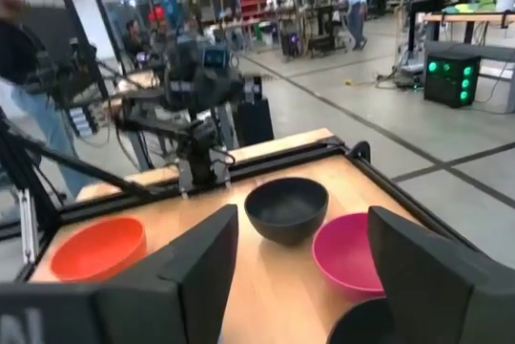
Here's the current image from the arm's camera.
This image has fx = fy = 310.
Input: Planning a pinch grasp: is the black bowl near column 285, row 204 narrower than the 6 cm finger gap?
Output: nope
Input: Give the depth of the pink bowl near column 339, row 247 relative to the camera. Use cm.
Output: 48.0 cm
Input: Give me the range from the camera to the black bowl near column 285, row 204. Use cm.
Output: 61.2 cm
